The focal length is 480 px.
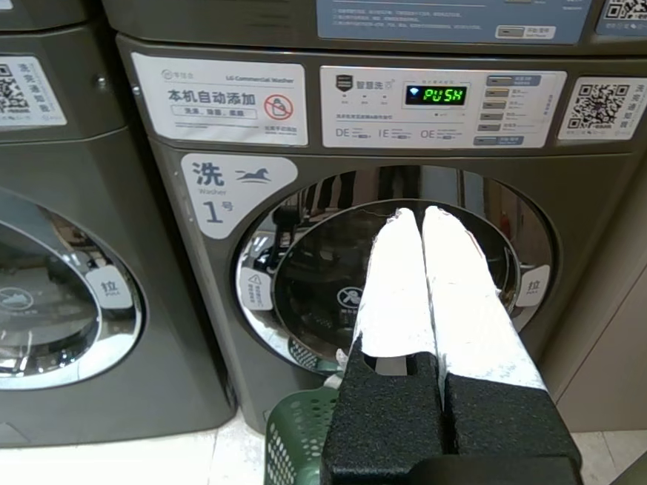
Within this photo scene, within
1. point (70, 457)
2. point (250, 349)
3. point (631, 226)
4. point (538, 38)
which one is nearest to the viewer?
point (538, 38)

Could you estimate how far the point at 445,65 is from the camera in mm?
520

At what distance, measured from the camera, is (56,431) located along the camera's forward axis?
1187 mm

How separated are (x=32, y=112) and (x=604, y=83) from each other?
26.67 inches

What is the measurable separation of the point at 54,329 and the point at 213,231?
16.38 inches

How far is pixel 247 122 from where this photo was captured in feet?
1.943

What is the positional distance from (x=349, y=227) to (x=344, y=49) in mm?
274

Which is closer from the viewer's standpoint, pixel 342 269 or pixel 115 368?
pixel 342 269

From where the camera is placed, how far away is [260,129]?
59.7 cm

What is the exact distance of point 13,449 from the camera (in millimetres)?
1252

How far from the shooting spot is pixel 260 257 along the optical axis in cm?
76.2

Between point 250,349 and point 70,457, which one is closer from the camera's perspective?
point 250,349

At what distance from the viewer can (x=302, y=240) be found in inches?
28.96

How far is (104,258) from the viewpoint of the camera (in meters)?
0.800

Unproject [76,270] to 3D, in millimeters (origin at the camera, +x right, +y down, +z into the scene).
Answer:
(-386, 45, 815)

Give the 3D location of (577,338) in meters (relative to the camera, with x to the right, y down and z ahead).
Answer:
(0.514, 0.195, 0.927)

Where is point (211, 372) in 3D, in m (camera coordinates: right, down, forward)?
(-0.239, 0.282, 1.088)

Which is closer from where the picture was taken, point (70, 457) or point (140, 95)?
point (140, 95)

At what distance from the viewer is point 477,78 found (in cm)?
53.0

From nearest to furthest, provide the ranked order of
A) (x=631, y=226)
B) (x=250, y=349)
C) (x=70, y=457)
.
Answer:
1. (x=631, y=226)
2. (x=250, y=349)
3. (x=70, y=457)

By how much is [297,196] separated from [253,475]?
2.613ft

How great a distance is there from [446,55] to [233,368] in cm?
74.8

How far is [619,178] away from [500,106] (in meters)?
0.237
